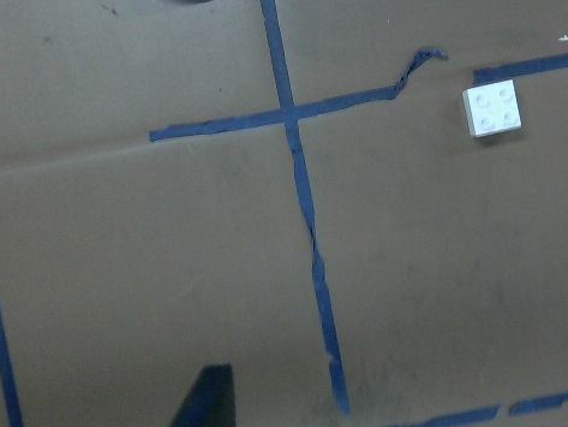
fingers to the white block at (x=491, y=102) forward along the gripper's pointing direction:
9.0 in
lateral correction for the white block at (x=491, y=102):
Right
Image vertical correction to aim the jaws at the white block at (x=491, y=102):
Up
